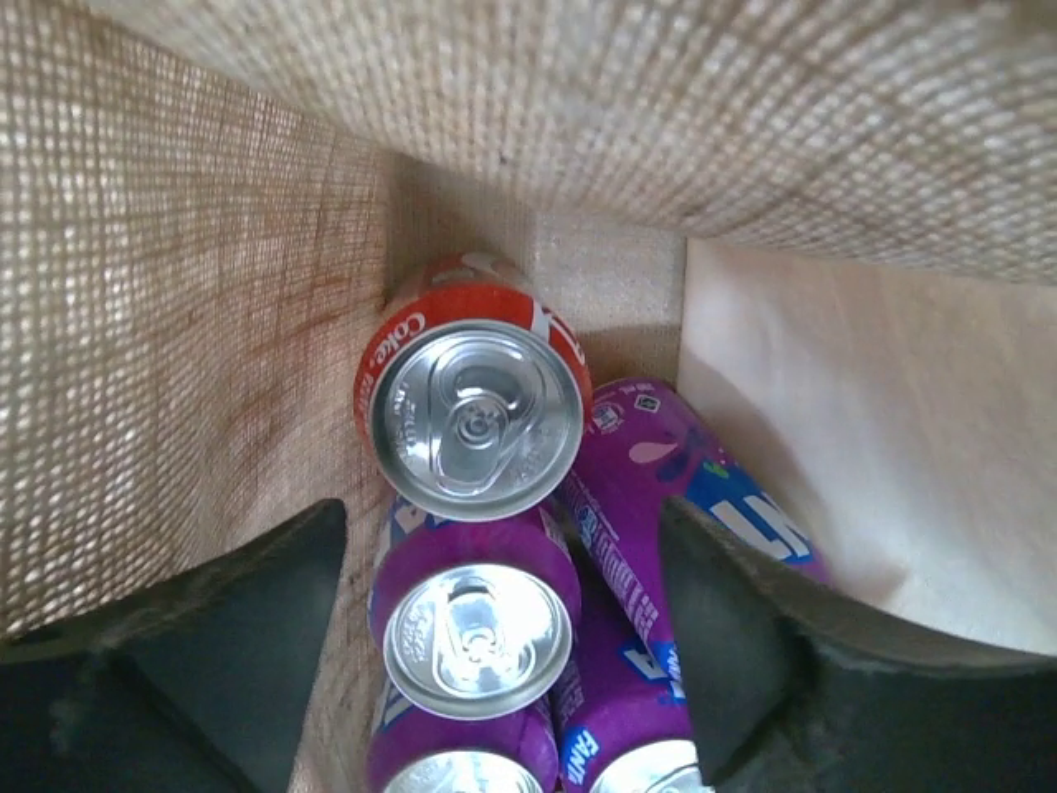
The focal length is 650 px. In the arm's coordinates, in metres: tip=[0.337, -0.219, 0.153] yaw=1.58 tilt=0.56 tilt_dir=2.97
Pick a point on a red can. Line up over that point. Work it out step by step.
Red can: at (471, 408)
Where the gripper would land: (495, 477)
Offset right in the image ≈ -0.006 m
Offset up in the image ≈ 0.019 m
Image right, in the arm's axes = (cos(yaw), sin(yaw)) = (cos(1.58), sin(1.58)) = (-0.009, 1.000)
Image up, in the arm's axes = (-sin(yaw), cos(yaw)) = (-1.000, -0.009)
Move = offset right × image right + offset up × image up = -0.006 × (-0.009, 1.000) + 0.019 × (-1.000, -0.009) = (-0.019, -0.006) m
Target = tip + move = (0.337, -0.219) + (-0.019, -0.006) = (0.318, -0.225) m
Distance to move = √((-0.019)² + (-0.006)²) = 0.01992 m
Lined up to begin with (within 0.02 m)? 0.01992 < 0.02, so yes
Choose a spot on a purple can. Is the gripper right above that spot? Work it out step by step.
Purple can: at (420, 750)
Where the gripper would land: (495, 477)
Offset right in the image ≈ -0.023 m
Offset up in the image ≈ -0.094 m
Image right, in the arm's axes = (cos(yaw), sin(yaw)) = (cos(1.58), sin(1.58)) = (-0.009, 1.000)
Image up, in the arm's axes = (-sin(yaw), cos(yaw)) = (-1.000, -0.009)
Move = offset right × image right + offset up × image up = -0.023 × (-0.009, 1.000) + (-0.094) × (-1.000, -0.009) = (0.094, -0.022) m
Target = tip + move = (0.337, -0.219) + (0.094, -0.022) = (0.431, -0.241) m
Distance to move = √(0.094² + (-0.022)²) = 0.097 m
Lined up (within 0.02 m)? 0.097 ≥ 0.02, so no
